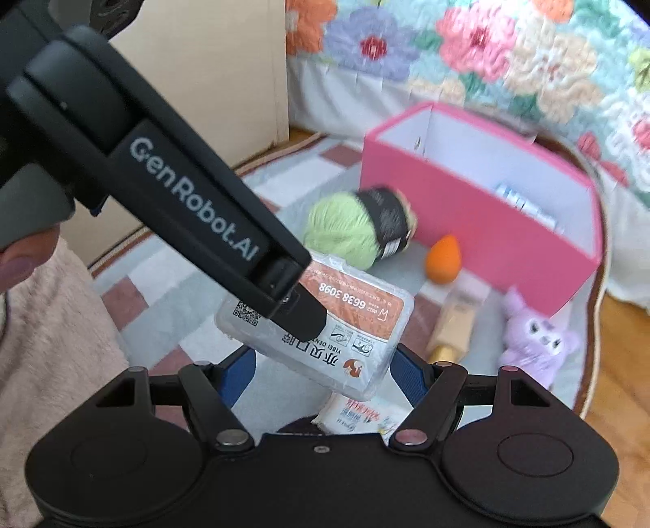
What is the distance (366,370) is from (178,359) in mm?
206

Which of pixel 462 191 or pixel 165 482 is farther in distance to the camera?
pixel 462 191

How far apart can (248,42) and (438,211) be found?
1.138 ft

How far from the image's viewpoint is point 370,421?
20.8cm

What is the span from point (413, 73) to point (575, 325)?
45.4cm

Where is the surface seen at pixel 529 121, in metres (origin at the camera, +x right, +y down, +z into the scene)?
(0.325, -0.252, 0.340)

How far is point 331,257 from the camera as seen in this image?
0.443 feet

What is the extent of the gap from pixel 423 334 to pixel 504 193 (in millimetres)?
272

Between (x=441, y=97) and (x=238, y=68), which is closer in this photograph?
(x=238, y=68)

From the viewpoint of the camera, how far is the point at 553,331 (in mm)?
233

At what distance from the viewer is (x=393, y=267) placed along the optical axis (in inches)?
12.68

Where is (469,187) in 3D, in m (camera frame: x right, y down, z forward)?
(0.138, -0.089, 0.250)

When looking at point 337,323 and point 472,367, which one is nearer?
point 337,323

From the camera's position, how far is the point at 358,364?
0.385 feet

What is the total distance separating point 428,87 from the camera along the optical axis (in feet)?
1.350

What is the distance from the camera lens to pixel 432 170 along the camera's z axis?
0.267m

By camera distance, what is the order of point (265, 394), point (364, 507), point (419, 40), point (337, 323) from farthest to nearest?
point (419, 40)
point (265, 394)
point (337, 323)
point (364, 507)

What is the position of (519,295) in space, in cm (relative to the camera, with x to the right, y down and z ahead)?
(20.5, 1.4, 26.7)

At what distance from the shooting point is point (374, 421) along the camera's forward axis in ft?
0.682

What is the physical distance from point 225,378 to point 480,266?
29.5cm

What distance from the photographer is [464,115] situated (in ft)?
1.190

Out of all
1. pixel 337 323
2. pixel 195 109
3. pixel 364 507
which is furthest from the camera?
pixel 195 109

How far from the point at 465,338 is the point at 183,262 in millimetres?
305
